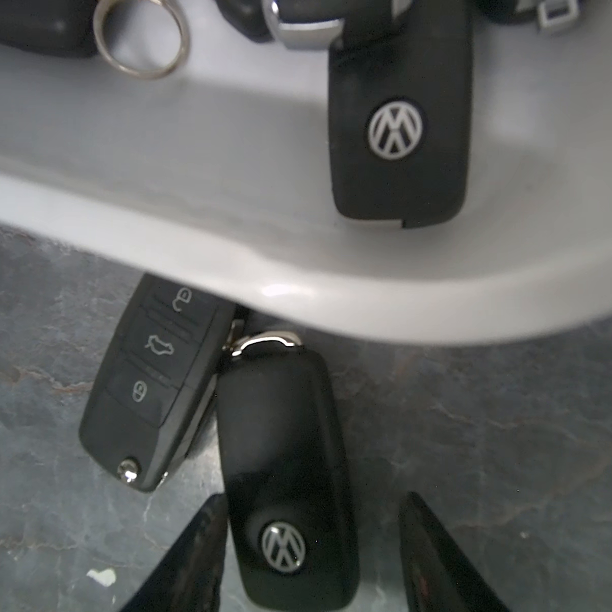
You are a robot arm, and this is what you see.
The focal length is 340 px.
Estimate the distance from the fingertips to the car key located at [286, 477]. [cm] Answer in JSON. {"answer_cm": 1.3}
